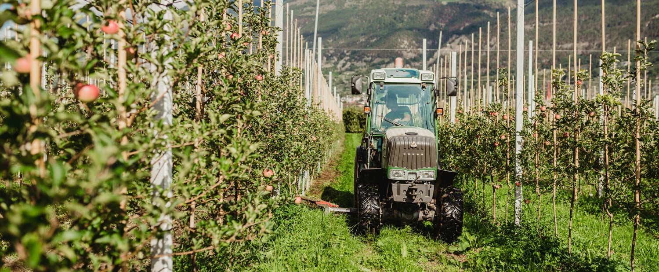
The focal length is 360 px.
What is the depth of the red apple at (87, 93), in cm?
143.5
